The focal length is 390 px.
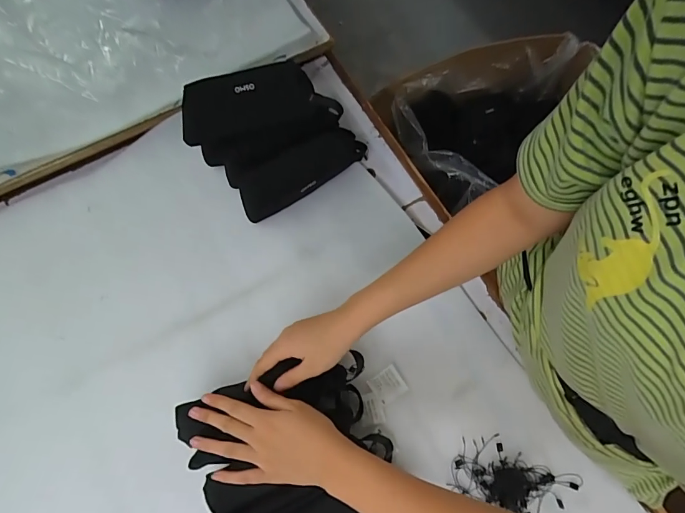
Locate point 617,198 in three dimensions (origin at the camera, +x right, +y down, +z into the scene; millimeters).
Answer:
(166, -35, 233)

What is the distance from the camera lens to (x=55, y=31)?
0.685 meters

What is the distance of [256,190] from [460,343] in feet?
1.205

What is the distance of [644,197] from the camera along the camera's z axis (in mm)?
216

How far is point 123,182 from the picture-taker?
24.29 inches

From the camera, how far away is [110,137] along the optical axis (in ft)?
2.003

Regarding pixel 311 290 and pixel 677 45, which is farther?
pixel 311 290

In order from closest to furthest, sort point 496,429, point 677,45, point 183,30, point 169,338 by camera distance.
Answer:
point 677,45 → point 496,429 → point 169,338 → point 183,30

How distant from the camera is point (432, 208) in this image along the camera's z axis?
61.2cm

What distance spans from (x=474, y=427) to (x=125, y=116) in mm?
709

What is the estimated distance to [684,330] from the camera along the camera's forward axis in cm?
21.4

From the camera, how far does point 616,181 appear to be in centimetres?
23.2

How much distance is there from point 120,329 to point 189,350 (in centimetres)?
10.6

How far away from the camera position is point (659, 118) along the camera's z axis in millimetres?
200

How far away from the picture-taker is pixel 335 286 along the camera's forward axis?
581 mm

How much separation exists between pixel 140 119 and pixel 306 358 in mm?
476

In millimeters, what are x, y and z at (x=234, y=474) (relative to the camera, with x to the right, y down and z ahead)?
(-114, 229, 408)

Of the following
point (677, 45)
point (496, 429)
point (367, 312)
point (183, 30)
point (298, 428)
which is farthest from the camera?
point (183, 30)

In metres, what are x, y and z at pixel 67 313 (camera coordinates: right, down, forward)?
(-0.401, 0.083, 0.565)

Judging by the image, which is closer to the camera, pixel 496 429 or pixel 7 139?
pixel 496 429

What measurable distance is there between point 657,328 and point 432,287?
21.6 cm

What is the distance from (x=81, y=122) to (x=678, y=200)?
74.9cm

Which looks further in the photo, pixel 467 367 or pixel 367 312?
pixel 467 367
